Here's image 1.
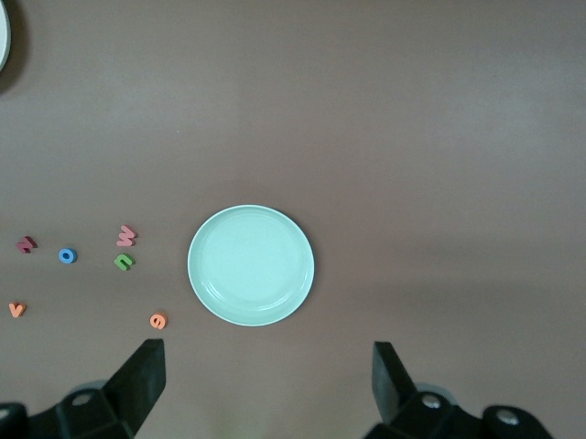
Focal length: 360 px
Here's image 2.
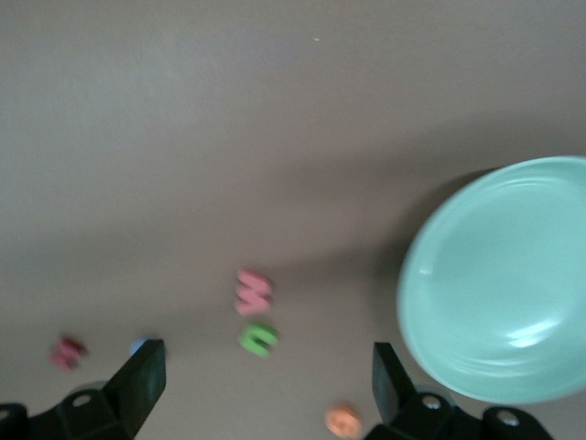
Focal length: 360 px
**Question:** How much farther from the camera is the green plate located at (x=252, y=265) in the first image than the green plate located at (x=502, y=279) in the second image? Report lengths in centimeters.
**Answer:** 29.9cm

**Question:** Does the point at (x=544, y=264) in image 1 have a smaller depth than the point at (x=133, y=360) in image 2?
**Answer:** no

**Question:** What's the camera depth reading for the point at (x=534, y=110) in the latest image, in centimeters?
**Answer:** 24.8cm

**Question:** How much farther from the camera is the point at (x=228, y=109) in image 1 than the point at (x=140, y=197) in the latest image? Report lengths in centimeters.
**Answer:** 26.9cm

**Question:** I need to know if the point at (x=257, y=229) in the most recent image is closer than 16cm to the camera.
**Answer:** no

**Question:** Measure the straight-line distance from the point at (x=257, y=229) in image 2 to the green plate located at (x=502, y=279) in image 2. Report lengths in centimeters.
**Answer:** 19.7cm

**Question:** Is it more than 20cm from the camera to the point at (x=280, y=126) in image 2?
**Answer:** yes

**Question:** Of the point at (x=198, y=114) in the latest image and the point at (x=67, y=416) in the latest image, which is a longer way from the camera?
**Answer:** the point at (x=198, y=114) in the latest image

